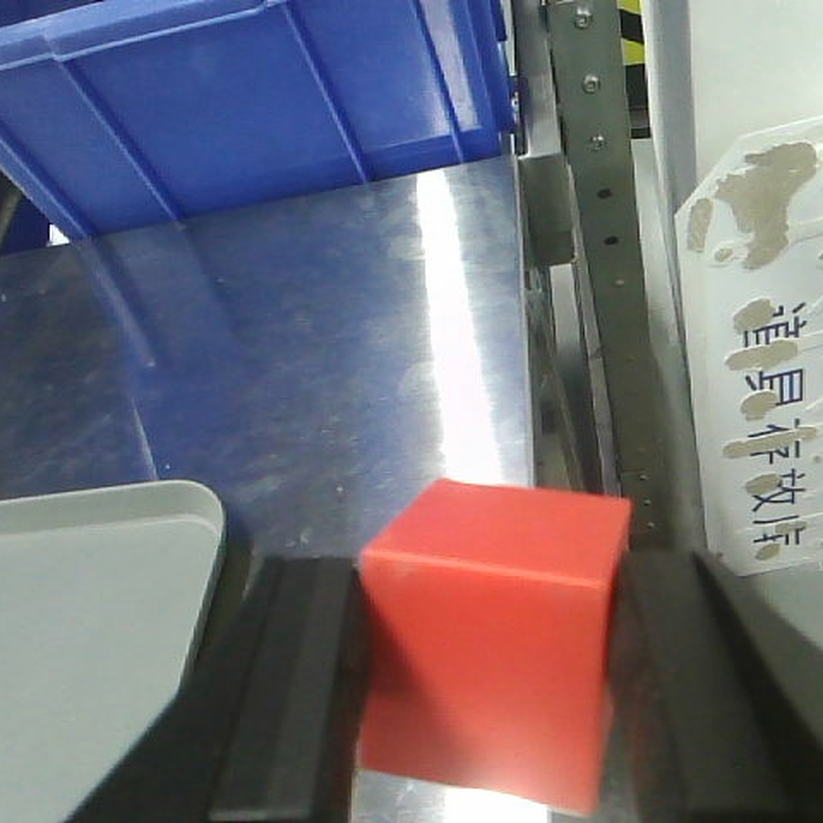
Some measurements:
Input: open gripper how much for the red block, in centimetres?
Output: Approximately 3 cm.
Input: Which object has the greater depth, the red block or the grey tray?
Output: The grey tray is farther.
